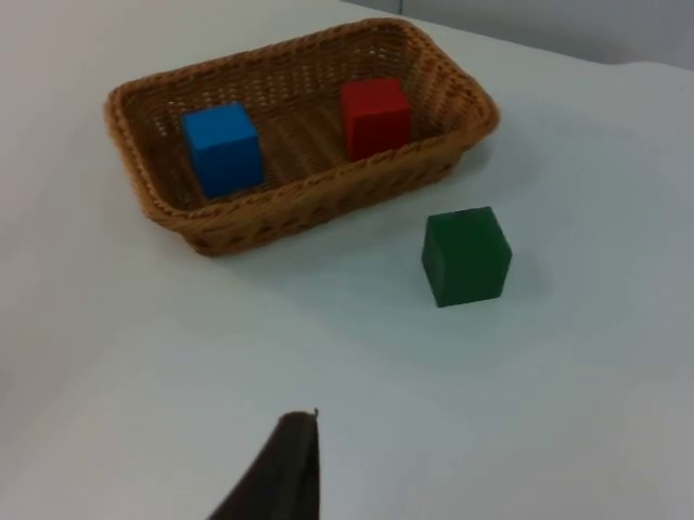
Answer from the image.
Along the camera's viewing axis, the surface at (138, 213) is 55.1 centimeters out.
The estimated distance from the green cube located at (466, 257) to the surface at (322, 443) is 15.7 centimeters.
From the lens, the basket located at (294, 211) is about 50.3 centimeters away.
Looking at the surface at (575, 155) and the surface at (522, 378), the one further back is the surface at (575, 155).
